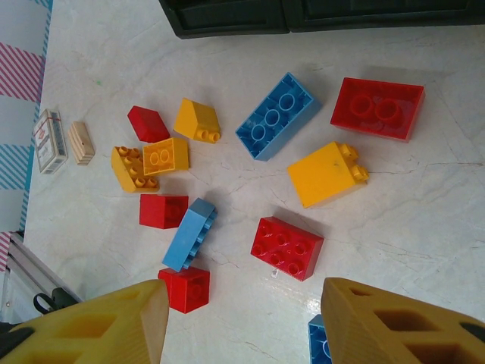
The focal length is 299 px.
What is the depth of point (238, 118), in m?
0.275
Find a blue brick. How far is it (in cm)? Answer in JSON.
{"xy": [190, 234], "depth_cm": 26.5}
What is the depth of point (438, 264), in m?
0.183
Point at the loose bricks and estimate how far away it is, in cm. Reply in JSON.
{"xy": [276, 115], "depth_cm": 23.6}
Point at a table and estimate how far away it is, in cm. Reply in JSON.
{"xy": [424, 228], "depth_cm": 18.8}
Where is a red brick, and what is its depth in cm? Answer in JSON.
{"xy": [287, 247], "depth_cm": 22.3}
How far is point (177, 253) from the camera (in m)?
0.273
